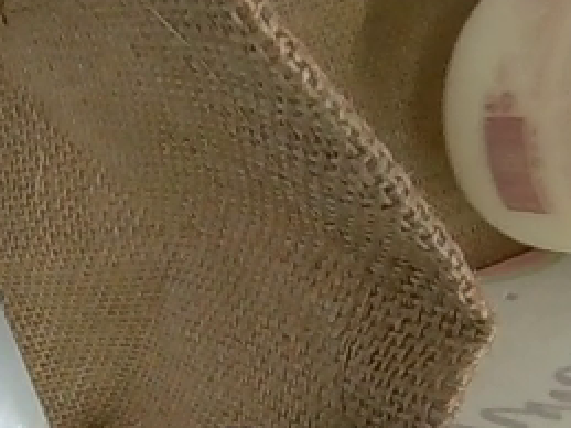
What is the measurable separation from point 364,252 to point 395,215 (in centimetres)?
1.1

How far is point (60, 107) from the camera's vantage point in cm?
17.8

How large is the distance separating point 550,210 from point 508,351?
1.63 inches

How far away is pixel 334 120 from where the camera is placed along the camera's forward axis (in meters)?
0.103

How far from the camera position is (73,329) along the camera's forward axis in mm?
212

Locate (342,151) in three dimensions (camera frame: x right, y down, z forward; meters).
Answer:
(0.007, -0.007, 0.104)

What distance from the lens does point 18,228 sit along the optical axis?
0.210m

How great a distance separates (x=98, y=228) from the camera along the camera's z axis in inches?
7.62

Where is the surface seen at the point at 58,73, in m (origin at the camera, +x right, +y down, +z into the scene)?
(-0.041, -0.025, 0.163)

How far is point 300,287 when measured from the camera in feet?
0.422

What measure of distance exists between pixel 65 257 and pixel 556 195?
0.128 metres

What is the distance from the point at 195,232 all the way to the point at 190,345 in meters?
0.026

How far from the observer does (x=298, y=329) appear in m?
0.131

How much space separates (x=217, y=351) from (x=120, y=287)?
0.046 metres

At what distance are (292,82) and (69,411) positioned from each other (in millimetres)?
149

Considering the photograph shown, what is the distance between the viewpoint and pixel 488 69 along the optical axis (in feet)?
0.793

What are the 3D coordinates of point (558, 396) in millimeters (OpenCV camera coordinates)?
(72, 48, 221)

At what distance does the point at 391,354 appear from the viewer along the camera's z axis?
0.112m
